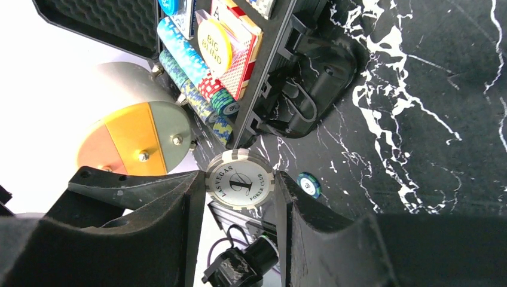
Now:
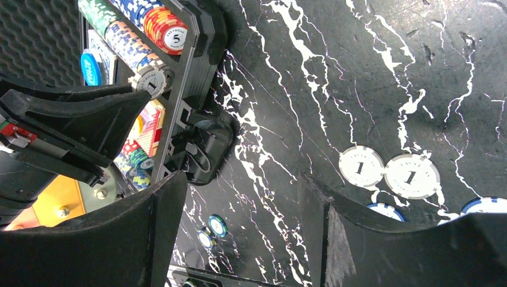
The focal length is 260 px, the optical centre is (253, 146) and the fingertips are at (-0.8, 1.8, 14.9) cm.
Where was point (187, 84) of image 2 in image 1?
out of view
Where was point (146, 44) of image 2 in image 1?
out of view
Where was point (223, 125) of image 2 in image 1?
[345, 56]
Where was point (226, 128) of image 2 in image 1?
[348, 60]
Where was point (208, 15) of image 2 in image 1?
out of view
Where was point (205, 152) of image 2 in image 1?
[311, 94]
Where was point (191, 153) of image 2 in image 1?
[288, 97]
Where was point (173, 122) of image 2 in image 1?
[273, 51]
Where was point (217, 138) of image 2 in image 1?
[333, 74]
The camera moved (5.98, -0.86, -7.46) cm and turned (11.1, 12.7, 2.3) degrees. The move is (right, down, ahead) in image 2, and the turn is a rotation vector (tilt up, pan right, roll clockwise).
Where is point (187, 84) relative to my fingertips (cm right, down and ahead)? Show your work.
In image 1: out of view, so can't triangulate
Depth ≈ 27.3 cm
Right of the camera = (x - centre x) · depth / focal length = (187 - 253) · 27.3 / 260 = -6.9 cm
Down from the camera = (y - centre y) · depth / focal length = (84 - 146) · 27.3 / 260 = -6.5 cm
Offset = (right, down, depth) - fingertips = (-6.9, -6.5, 27.3) - (-0.8, 1.8, 14.9) = (-6.1, -8.3, 12.4) cm
Between the fingers? no
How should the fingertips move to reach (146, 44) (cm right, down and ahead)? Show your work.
In image 1: out of view, so can't triangulate
Depth ≈ 28.6 cm
Right of the camera ≈ -11.9 cm
Down from the camera ≈ -11.3 cm
Offset = (right, down, depth) - fingertips = (-11.9, -11.3, 28.6) - (-0.8, 1.8, 14.9) = (-11.1, -13.1, 13.7) cm
Between the fingers? no
